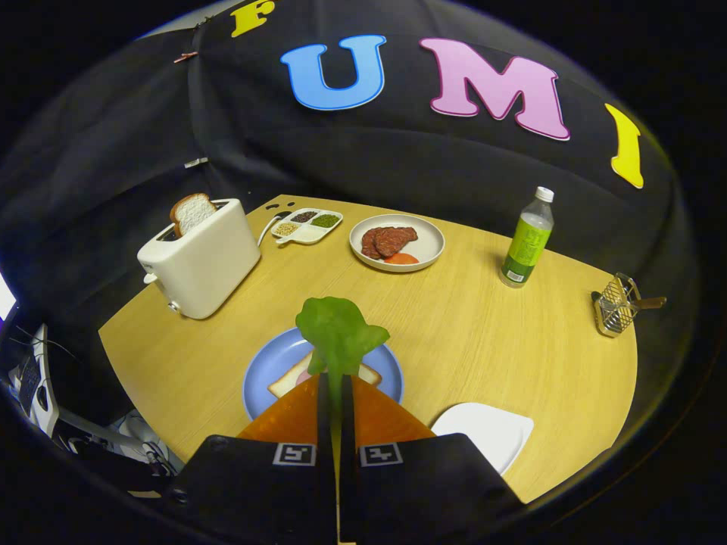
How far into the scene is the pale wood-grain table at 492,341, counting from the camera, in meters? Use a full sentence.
The range from the camera to the pale wood-grain table at 492,341 is 0.332m.
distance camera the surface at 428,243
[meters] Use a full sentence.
The estimated depth of the surface at 428,243 from the camera is 0.524m.
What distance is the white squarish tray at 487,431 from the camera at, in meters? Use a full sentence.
Relative to the camera, the white squarish tray at 487,431 sits at a depth of 0.211m.
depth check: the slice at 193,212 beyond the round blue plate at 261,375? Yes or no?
Yes
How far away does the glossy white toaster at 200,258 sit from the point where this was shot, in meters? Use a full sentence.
The image puts the glossy white toaster at 200,258 at a depth of 0.336m.
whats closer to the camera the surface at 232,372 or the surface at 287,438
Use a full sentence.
Of the surface at 287,438 and the surface at 232,372, the one nearer the lens is the surface at 287,438.
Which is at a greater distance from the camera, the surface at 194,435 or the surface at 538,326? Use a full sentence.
Comparing how far the surface at 194,435 and the surface at 538,326 are from the camera, the farther is the surface at 538,326.
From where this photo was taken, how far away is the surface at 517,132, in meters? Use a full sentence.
The camera sees the surface at 517,132 at a depth of 0.405m.
